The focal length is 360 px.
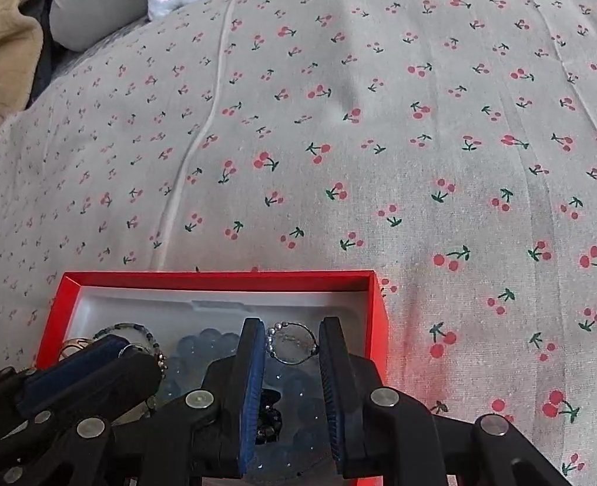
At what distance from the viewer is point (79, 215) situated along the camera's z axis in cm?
29.2

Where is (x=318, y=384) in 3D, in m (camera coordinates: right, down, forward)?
(0.008, 0.053, 0.129)

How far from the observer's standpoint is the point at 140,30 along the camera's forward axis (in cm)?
38.5

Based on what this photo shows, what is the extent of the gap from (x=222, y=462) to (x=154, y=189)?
24.3 centimetres

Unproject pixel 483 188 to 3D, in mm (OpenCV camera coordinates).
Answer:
(99, -29, 173)

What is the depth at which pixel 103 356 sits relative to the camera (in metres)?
0.12

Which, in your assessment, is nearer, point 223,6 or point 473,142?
point 473,142

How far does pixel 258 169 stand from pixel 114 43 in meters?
0.36

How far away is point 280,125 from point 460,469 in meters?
0.23

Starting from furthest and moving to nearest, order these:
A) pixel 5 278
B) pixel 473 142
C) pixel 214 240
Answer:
pixel 5 278 > pixel 214 240 > pixel 473 142

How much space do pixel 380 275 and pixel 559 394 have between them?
10.7cm

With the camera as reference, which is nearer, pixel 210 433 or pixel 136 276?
pixel 210 433

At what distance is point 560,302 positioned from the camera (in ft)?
0.45

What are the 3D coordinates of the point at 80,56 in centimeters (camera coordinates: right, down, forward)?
(-52.3, -44.7, 66.5)

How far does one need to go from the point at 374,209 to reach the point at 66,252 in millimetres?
267

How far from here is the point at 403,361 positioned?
0.507ft

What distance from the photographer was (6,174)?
485 millimetres

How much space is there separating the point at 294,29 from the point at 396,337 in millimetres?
271

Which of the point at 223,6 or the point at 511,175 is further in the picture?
the point at 223,6

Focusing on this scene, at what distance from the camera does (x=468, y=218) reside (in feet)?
0.57

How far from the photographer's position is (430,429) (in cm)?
6.6

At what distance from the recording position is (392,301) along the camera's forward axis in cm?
17.0

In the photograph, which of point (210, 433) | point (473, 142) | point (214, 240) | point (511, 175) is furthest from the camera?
point (214, 240)
